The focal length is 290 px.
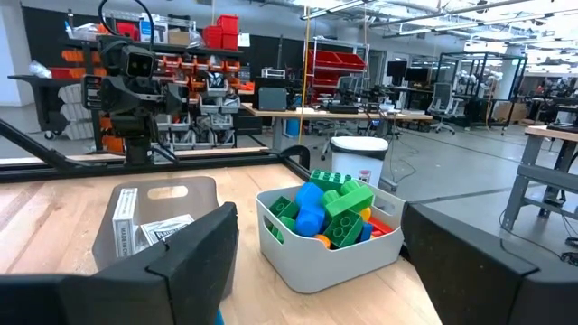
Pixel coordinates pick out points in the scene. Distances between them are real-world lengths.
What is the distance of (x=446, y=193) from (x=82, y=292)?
10.892 ft

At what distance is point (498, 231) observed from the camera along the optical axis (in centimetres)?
225.5

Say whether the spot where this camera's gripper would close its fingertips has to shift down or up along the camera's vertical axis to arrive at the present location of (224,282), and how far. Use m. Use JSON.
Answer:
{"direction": "down", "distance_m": 0.018}

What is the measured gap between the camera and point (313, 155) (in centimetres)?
391.1

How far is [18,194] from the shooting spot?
1.764ft

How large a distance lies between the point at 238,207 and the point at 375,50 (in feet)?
18.496

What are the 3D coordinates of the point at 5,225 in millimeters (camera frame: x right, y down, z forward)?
(-431, 93, 438)

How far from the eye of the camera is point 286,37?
512.9cm

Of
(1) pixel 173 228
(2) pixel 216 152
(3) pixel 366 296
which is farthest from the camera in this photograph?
(2) pixel 216 152

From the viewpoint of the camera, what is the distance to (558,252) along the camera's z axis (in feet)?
6.604

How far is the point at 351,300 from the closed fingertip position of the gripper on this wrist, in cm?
27.6

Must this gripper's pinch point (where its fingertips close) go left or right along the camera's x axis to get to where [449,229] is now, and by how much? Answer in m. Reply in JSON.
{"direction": "right", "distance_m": 0.033}

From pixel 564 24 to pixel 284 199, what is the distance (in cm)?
685.7

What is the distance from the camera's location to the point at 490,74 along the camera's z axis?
5352 mm

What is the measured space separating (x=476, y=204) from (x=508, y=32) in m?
4.345

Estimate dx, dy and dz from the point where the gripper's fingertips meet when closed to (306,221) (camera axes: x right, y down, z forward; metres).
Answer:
(0.008, 0.050, 0.237)

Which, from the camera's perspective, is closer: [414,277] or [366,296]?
[366,296]

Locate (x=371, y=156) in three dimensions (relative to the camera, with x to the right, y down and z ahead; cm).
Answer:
(60.0, -5.3, 217.2)

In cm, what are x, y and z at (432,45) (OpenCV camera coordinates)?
(271.4, -227.0, 557.1)

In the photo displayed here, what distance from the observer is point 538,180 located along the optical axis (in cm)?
207.5

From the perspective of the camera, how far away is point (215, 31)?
6.953 feet

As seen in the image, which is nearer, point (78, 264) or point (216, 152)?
point (78, 264)

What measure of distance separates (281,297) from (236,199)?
0.276 meters

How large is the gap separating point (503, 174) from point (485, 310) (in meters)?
4.424

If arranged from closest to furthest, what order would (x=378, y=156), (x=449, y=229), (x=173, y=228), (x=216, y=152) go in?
(x=449, y=229) < (x=173, y=228) < (x=216, y=152) < (x=378, y=156)

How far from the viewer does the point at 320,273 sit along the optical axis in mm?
333

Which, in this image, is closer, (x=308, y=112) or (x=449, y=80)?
(x=308, y=112)
